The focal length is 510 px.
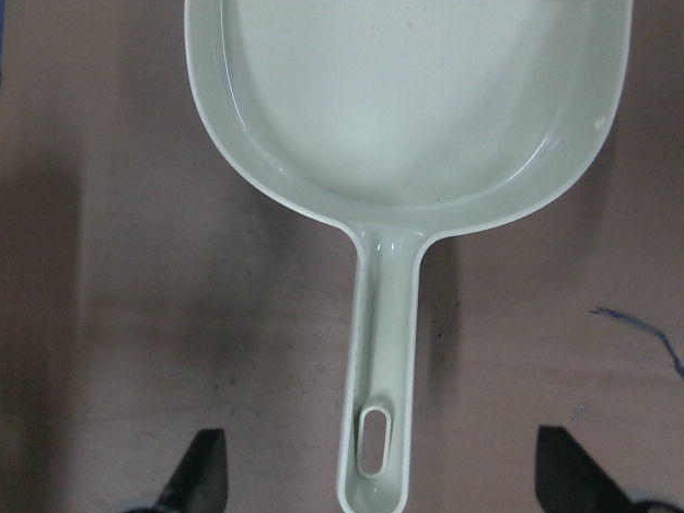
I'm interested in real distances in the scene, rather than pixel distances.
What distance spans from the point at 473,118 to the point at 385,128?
0.051 m

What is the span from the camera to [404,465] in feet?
0.722

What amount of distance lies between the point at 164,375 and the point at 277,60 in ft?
0.656

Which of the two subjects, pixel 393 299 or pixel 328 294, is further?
pixel 328 294

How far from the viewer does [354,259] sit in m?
0.305

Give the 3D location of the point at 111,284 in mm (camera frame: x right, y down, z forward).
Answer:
(-139, 17, 307)

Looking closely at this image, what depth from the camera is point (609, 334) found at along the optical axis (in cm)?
30.7

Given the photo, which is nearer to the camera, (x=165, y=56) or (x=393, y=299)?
(x=393, y=299)

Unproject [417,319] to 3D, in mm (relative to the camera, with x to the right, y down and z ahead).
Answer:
(46, 38, 307)

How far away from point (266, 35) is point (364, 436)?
225 mm

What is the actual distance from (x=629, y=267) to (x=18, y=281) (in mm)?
369

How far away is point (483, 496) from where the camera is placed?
314 millimetres

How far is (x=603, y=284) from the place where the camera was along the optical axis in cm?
30.5

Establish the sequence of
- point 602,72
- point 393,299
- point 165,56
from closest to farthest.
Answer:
point 393,299 → point 602,72 → point 165,56

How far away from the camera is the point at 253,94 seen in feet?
0.969

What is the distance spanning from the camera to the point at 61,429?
314 mm

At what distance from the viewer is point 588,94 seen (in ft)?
0.876

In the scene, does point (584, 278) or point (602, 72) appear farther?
point (584, 278)

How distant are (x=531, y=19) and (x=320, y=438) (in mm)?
276

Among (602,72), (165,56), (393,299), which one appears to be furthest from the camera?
(165,56)

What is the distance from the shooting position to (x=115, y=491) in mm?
316

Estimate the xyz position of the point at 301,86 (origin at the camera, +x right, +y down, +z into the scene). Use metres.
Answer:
(-0.024, -0.099, 0.296)

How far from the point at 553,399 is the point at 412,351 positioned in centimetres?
13.5
